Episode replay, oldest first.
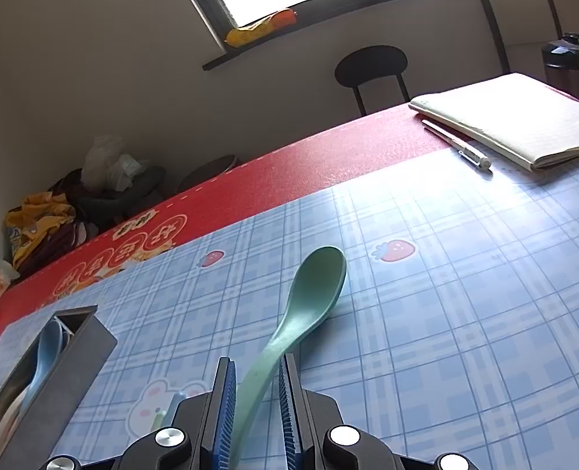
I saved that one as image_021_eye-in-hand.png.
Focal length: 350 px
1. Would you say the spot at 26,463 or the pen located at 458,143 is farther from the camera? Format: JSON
{"value": "pen located at 458,143"}
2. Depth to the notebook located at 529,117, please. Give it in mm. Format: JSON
{"value_mm": 301}
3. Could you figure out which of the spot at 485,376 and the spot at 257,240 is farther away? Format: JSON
{"value": "spot at 257,240"}
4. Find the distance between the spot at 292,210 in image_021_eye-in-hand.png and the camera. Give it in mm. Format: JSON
{"value_mm": 353}
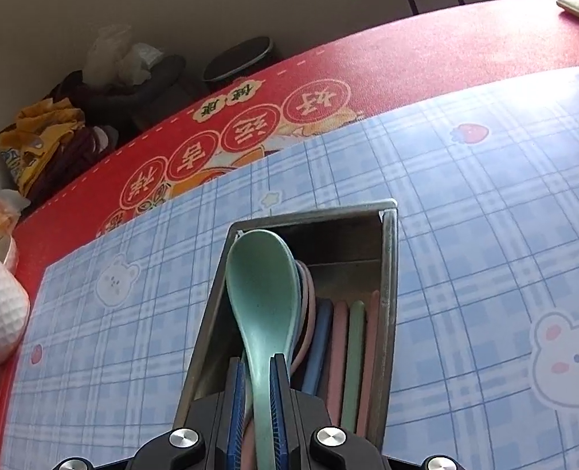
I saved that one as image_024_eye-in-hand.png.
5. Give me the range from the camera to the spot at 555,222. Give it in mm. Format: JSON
{"value_mm": 163}
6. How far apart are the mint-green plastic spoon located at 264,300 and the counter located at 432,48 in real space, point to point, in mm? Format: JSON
{"value_mm": 326}
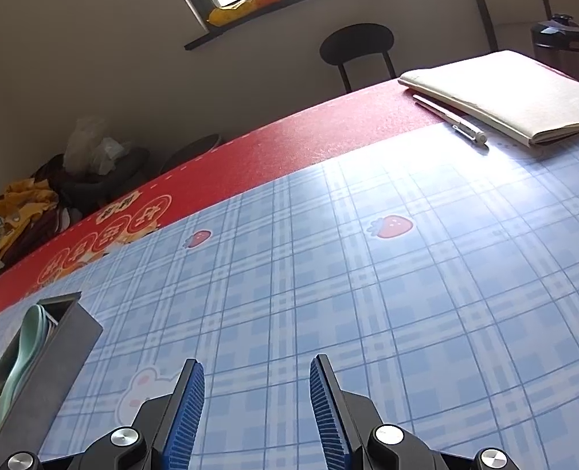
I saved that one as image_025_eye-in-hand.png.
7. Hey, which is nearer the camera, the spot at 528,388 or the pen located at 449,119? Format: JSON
{"value": "spot at 528,388"}
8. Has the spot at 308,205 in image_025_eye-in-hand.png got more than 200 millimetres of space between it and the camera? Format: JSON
{"value": true}
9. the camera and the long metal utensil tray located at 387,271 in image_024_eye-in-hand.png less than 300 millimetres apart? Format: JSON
{"value": true}
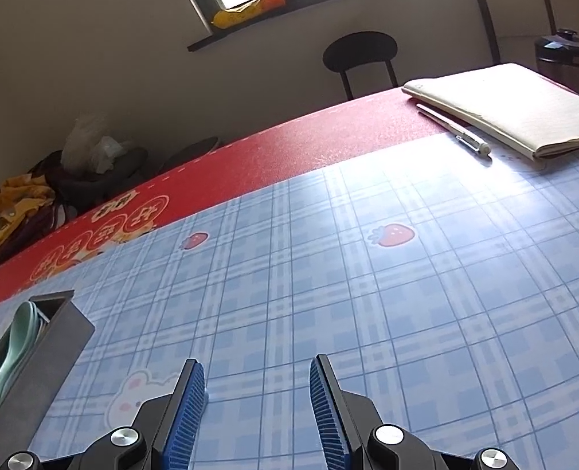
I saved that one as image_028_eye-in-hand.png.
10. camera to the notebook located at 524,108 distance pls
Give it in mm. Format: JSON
{"value_mm": 290}
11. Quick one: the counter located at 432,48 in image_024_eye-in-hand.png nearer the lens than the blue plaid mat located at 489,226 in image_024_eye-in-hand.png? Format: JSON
{"value": false}
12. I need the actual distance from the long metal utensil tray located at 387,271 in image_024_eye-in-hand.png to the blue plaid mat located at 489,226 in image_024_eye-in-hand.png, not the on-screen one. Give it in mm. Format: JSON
{"value_mm": 85}
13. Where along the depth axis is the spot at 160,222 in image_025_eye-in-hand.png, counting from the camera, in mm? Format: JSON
{"value_mm": 406}
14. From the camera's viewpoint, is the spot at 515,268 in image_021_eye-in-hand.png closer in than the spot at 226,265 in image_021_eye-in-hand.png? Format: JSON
{"value": true}
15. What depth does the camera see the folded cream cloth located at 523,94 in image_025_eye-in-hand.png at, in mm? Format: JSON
{"value_mm": 290}
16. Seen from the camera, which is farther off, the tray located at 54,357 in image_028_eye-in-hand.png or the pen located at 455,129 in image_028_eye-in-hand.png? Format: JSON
{"value": "pen"}
